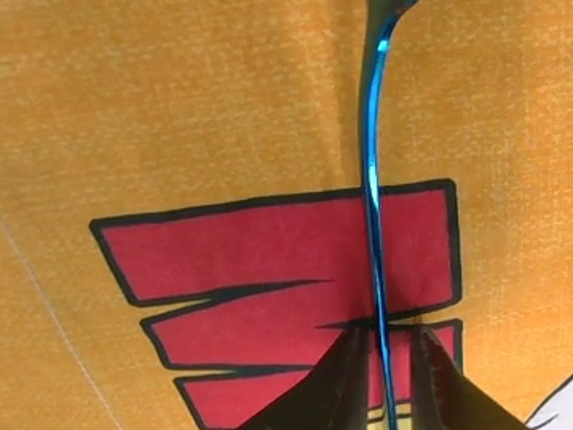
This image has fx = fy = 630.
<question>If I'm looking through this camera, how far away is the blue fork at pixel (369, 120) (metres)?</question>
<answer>0.114 m.</answer>
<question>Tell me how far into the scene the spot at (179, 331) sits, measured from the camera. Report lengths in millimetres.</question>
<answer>151 mm.</answer>
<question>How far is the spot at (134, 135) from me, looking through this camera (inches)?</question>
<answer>4.7 in.</answer>
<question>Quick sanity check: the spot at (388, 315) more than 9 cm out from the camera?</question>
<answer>Yes.</answer>
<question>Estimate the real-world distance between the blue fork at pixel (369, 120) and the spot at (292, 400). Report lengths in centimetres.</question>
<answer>5.1 cm.</answer>
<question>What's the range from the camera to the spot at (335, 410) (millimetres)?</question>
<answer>91 mm.</answer>
